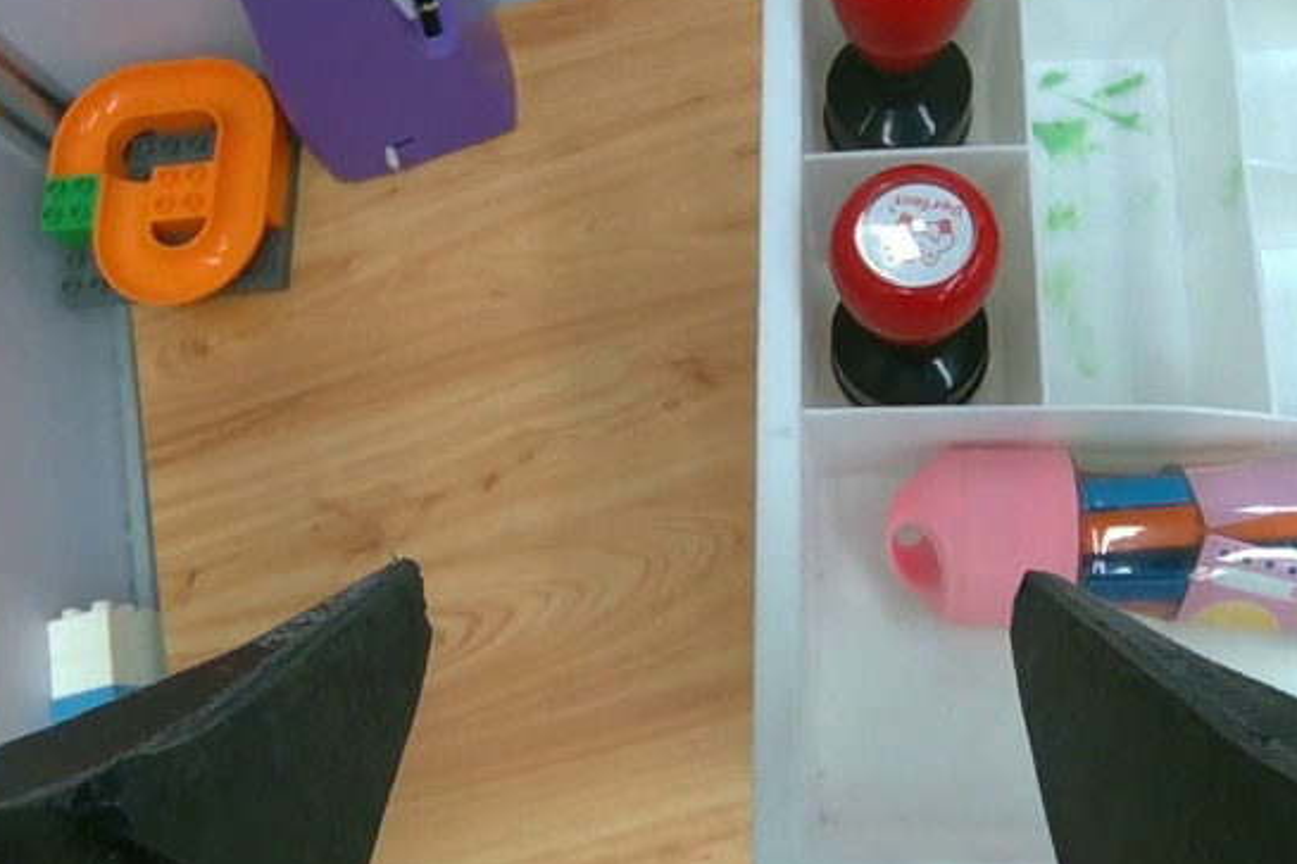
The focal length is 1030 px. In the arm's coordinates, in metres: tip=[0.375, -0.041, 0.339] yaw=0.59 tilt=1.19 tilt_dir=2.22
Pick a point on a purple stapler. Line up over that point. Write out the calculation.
Purple stapler: pixel (377, 29)
Spot straight below the gripper: (765, 645)
Error right in the picture: about -0.194 m
Error up in the picture: about 0.302 m
Picture right, in the arm's axes = (cos(yaw), sin(yaw)) = (cos(0.59), sin(0.59)) = (0.831, 0.556)
Picture up, in the arm's axes = (-sin(yaw), cos(yaw)) = (-0.556, 0.831)
Move = error right * picture right + error up * picture up = -0.194 * (0.831, 0.556) + 0.302 * (-0.556, 0.831) = (-0.329, 0.143) m
Target = tip + move = (0.375, -0.041) + (-0.329, 0.143) = (0.046, 0.102) m
Length of the move = sqrt((-0.329)^2 + 0.143^2) = 0.359 m
Lined up before the move (within 0.02 m)? 0.359 >= 0.02, so no
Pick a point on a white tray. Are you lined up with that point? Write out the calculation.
White tray: pixel (1245, 315)
Spot straight below the gripper: (765, 645)
Error right in the picture: about 0.116 m
Error up in the picture: about 0.084 m
Picture right, in the arm's axes = (cos(yaw), sin(yaw)) = (cos(0.59), sin(0.59)) = (0.831, 0.556)
Picture up, in the arm's axes = (-sin(yaw), cos(yaw)) = (-0.556, 0.831)
Move = error right * picture right + error up * picture up = 0.116 * (0.831, 0.556) + 0.084 * (-0.556, 0.831) = (0.050, 0.134) m
Target = tip + move = (0.375, -0.041) + (0.050, 0.134) = (0.425, 0.093) m
Length of the move = sqrt(0.050^2 + 0.134^2) = 0.143 m
Lined up (within 0.02 m)? 0.143 >= 0.02, so no
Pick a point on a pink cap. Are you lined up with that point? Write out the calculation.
Pink cap: pixel (986, 512)
Spot straight below the gripper: (765, 645)
Error right in the picture: about 0.047 m
Error up in the picture: about 0.030 m
Picture right, in the arm's axes = (cos(yaw), sin(yaw)) = (cos(0.59), sin(0.59)) = (0.831, 0.556)
Picture up, in the arm's axes = (-sin(yaw), cos(yaw)) = (-0.556, 0.831)
Move = error right * picture right + error up * picture up = 0.047 * (0.831, 0.556) + 0.030 * (-0.556, 0.831) = (0.022, 0.051) m
Target = tip + move = (0.375, -0.041) + (0.022, 0.051) = (0.397, 0.010) m
Length of the move = sqrt(0.022^2 + 0.051^2) = 0.056 m
Lined up (within 0.02 m)? 0.056 >= 0.02, so no
